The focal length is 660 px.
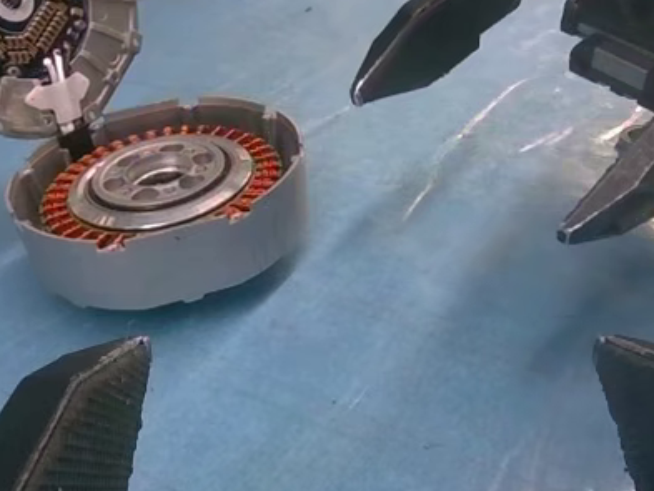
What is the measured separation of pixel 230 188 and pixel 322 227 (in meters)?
0.054

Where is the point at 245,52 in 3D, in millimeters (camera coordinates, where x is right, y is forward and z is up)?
(-53, 430, 124)

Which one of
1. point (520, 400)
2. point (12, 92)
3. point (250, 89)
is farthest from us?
point (250, 89)

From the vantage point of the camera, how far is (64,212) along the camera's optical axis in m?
0.209

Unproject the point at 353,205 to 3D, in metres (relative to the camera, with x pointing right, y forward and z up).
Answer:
(0.010, 0.266, 0.016)

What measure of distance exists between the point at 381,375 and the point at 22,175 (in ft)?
0.452

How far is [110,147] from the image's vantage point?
0.237 meters

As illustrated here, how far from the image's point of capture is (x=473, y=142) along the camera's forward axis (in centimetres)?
30.3

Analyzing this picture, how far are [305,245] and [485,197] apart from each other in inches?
2.96

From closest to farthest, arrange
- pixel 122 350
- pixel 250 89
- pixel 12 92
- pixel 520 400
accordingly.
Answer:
pixel 122 350 → pixel 520 400 → pixel 12 92 → pixel 250 89

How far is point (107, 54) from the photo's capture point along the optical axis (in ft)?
0.771

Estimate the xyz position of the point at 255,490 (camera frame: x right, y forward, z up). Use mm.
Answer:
(-18, 158, -61)

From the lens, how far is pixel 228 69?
407mm

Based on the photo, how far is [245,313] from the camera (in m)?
0.213

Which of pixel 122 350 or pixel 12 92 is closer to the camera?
pixel 122 350

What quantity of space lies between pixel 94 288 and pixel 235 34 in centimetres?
31.1

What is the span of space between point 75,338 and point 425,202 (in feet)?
0.463

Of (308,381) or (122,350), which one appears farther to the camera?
(308,381)

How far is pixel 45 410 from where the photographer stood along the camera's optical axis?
71mm

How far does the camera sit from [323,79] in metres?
0.380

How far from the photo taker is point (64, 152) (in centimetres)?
23.5

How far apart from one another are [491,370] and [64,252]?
0.130 metres
